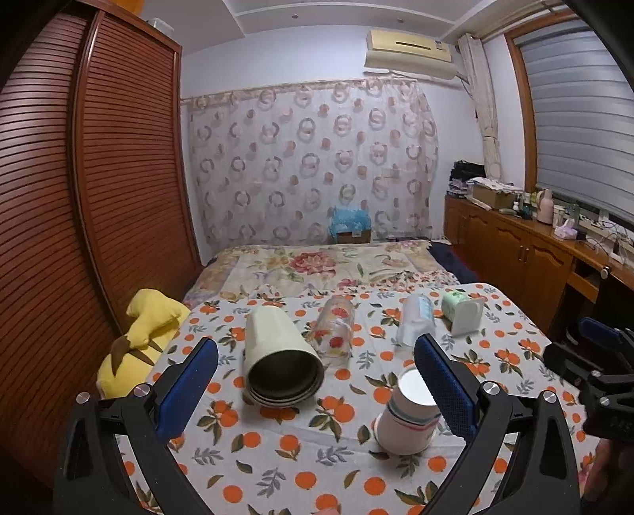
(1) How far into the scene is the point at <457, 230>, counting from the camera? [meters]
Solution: That's 1.982 m.
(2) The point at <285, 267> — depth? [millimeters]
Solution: Roughly 1315 mm.
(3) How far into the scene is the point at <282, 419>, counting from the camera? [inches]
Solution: The camera is 9.6 in from the point at <282, 419>.
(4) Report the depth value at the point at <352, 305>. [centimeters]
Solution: The camera is 38.1 cm from the point at <352, 305>.
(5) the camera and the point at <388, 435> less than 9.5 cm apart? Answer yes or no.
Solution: No.
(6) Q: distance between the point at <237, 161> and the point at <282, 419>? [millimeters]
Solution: 2168 mm
